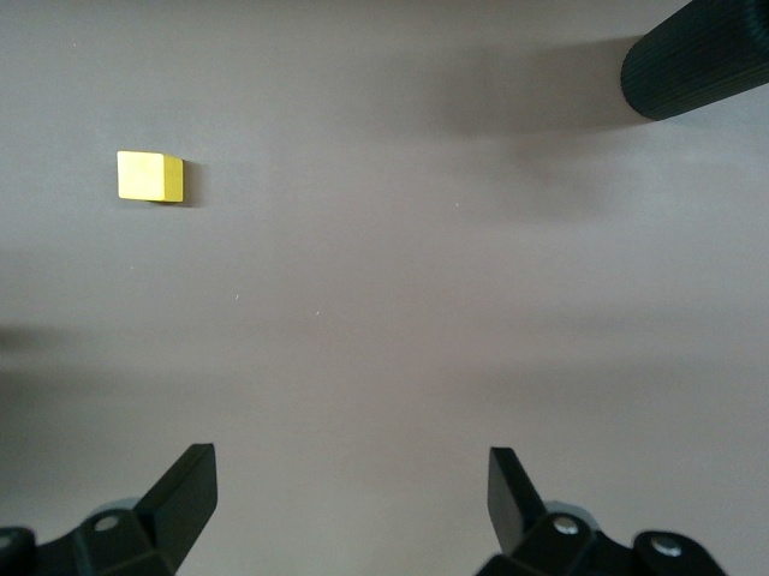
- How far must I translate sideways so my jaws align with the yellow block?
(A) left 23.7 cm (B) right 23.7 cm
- (A)
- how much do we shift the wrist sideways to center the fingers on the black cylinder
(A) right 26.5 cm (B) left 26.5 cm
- (A)
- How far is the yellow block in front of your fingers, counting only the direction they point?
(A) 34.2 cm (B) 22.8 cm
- (A)
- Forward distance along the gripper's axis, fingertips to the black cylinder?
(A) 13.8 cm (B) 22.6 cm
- (B)
